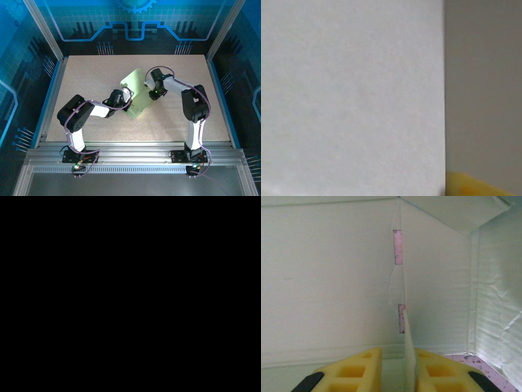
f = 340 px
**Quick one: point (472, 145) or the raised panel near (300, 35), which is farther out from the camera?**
Point (472, 145), it's more distant.

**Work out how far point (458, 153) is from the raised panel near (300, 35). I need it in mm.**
Just about 72 mm.

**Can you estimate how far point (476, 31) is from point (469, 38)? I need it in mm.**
They're about 5 mm apart.

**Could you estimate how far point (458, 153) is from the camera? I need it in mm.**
About 116 mm from the camera.

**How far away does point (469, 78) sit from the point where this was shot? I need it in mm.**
Roughly 127 mm.

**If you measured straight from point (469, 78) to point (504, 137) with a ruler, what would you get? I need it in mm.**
Close to 26 mm.

